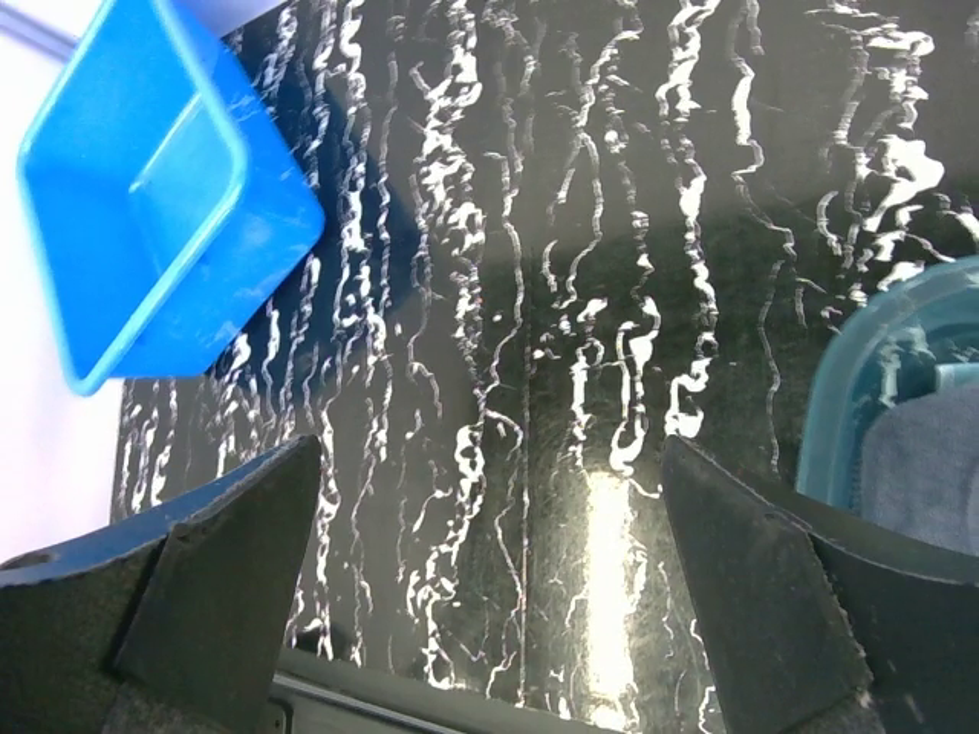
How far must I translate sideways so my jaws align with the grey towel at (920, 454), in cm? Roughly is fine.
The side offset from the fingertips to the grey towel works out to 21 cm right.
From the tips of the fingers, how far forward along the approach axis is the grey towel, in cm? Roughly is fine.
Counting only the direction the gripper points, the grey towel is ahead of the jaw tips by 7 cm.
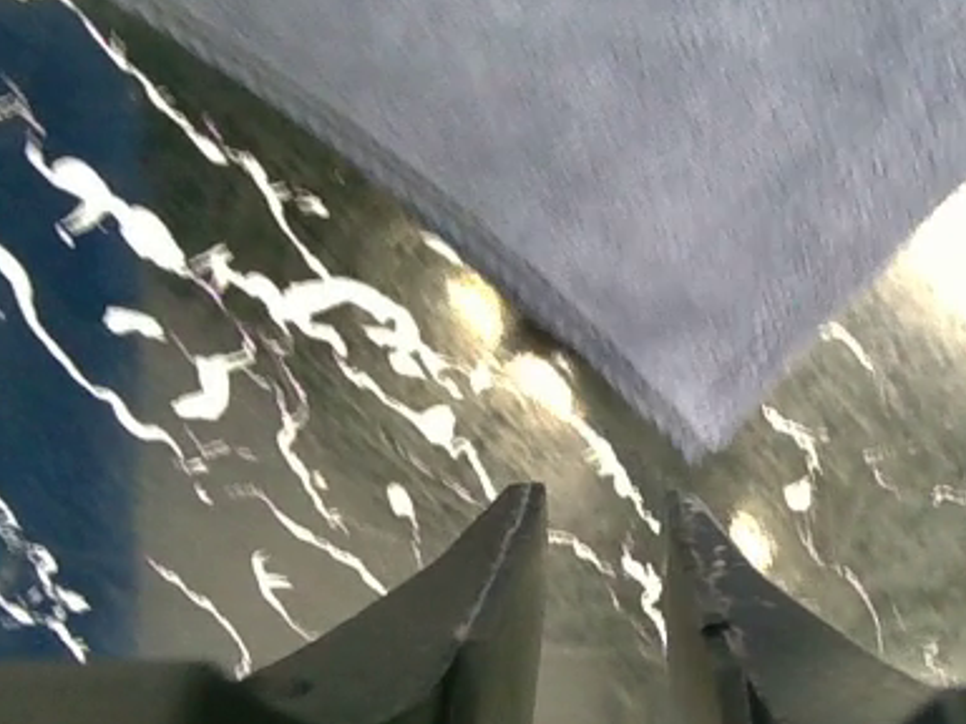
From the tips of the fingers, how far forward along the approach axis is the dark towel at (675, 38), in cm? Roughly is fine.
Counting only the direction the gripper points, the dark towel is ahead of the jaw tips by 9 cm.
